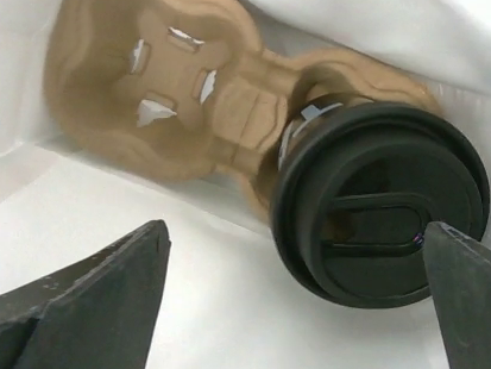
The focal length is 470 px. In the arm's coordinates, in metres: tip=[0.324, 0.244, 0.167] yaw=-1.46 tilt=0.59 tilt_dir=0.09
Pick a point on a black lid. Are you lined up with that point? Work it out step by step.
Black lid: at (384, 168)
Going straight down, the gripper lands at: (294, 196)
Error right in the image ≈ 0.033 m
Error up in the image ≈ 0.011 m
Image right, in the arm's axes = (cos(yaw), sin(yaw)) = (cos(-1.46), sin(-1.46)) = (0.111, -0.994)
Image up, in the arm's axes = (-sin(yaw), cos(yaw)) = (0.994, 0.111)
Move = error right · image right + error up · image up = 0.033 · (0.111, -0.994) + 0.011 · (0.994, 0.111) = (0.015, -0.032) m
Target = tip + move = (0.324, 0.244) + (0.015, -0.032) = (0.339, 0.212) m
Length of the move = √(0.015² + (-0.032)²) = 0.035 m
Lined up (within 0.02 m)? 0.035 ≥ 0.02, so no
